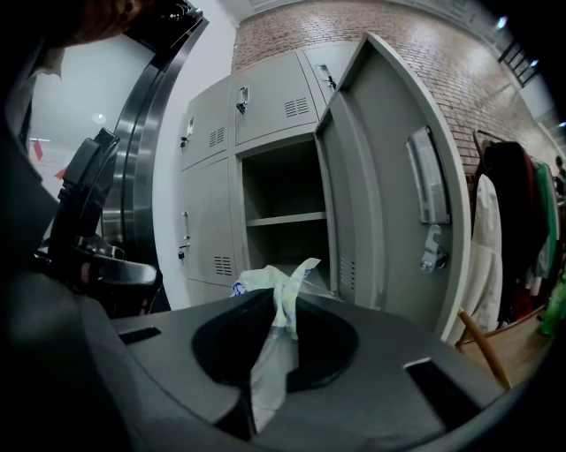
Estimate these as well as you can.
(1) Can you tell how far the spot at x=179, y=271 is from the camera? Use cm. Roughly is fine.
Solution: The camera is 48 cm from the spot at x=179, y=271.
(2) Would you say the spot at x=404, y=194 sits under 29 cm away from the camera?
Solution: Yes
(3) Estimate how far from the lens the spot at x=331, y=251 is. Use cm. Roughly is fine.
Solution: Around 30 cm.
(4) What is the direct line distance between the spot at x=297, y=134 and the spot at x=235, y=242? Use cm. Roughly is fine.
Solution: roughly 35 cm
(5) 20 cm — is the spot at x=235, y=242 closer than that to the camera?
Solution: No
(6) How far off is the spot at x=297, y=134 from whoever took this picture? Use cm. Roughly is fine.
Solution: That's 32 cm.
